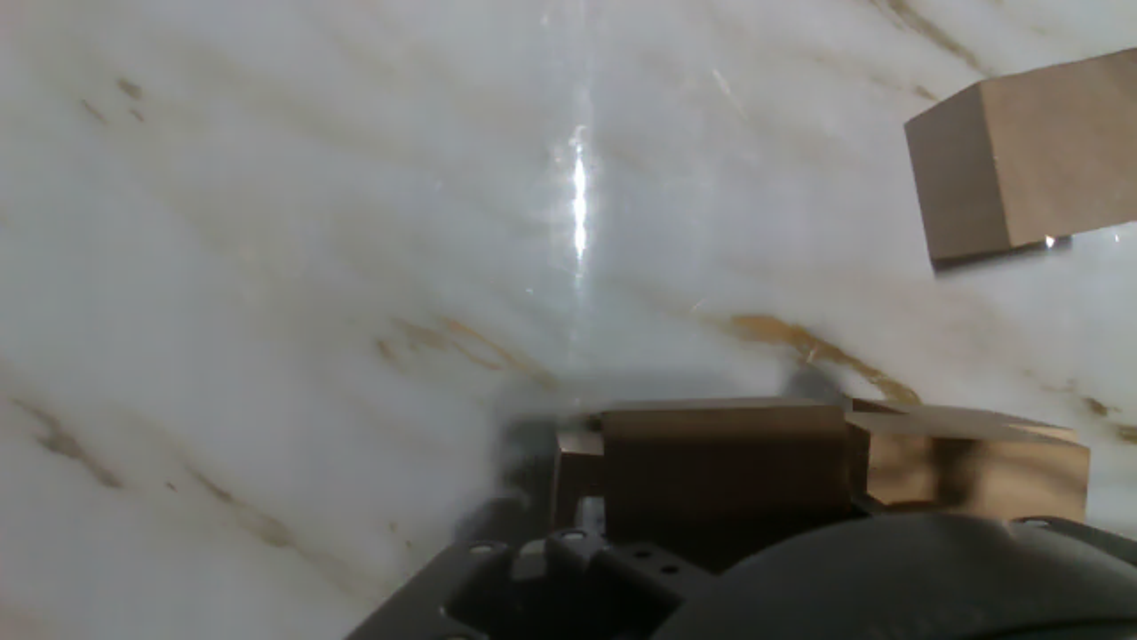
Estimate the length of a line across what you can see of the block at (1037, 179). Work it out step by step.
Actual size: about 5.6 cm
Edges: (1016, 75), (1050, 237)
Size in the image = sqrt((1050 - 1016)^2 + (237 - 75)^2) = 166 px
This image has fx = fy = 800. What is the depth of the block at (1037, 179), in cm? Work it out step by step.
Distance = focal length * actual size / size in the image = 800 * 5.6 / 166 = 27.0 cm
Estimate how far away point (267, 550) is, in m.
0.324
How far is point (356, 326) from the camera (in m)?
0.324
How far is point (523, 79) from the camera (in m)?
0.326
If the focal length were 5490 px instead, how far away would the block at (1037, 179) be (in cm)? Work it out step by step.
Distance = focal length * actual size / size in the image = 5490 * 5.6 / 166 = 185.2 cm
